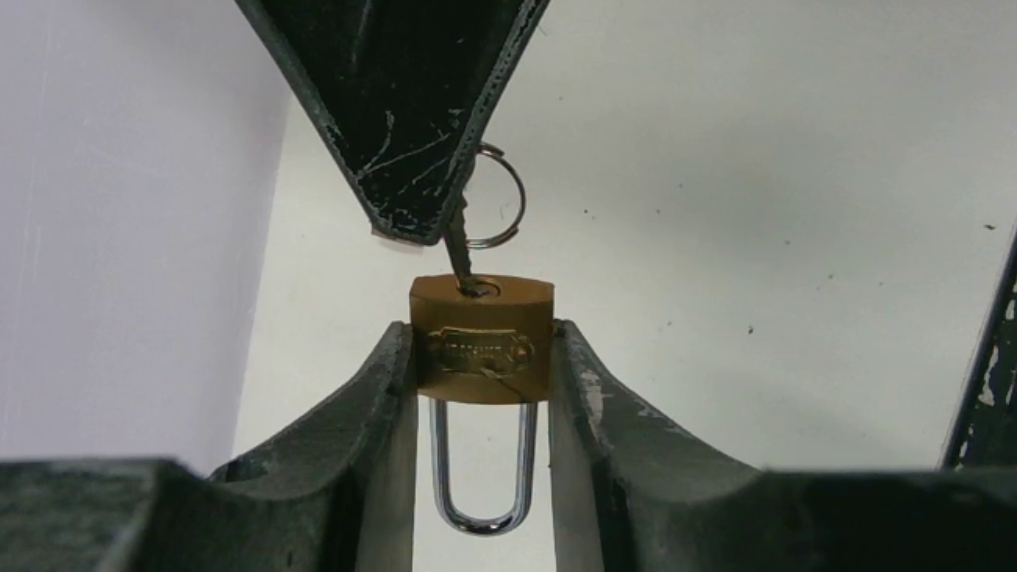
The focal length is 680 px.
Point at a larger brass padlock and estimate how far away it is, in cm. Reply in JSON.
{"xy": [478, 335], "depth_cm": 13.8}
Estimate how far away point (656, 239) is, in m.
0.404
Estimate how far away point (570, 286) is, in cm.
45.2
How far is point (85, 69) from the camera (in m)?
0.673
